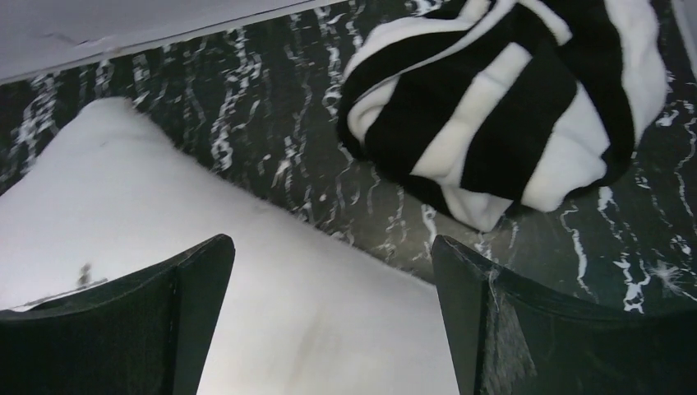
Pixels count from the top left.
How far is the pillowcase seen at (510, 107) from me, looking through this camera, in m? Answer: I'd say 0.294 meters.
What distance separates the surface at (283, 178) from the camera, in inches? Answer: Looks like 17.1 inches.
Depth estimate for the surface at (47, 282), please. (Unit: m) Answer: It's 0.268 meters away.
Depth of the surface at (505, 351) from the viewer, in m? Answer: The depth is 0.082 meters.
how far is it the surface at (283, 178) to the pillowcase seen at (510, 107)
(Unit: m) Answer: It comes to 0.261 meters.
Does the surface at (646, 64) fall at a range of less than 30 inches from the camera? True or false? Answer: True
